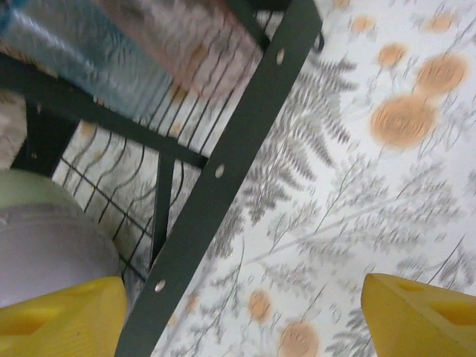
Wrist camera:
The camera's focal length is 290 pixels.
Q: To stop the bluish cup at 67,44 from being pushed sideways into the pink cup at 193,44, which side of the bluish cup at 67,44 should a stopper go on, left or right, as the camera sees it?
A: Right
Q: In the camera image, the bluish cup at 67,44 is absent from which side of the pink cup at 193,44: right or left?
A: Right
